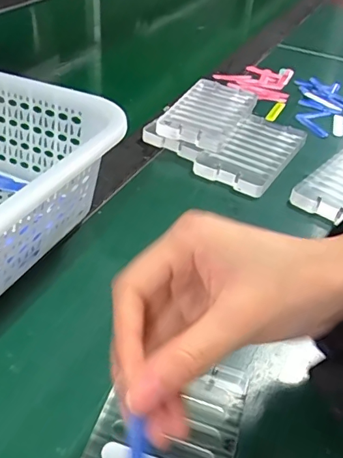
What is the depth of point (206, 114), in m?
0.461
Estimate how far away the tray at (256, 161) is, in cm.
44.1
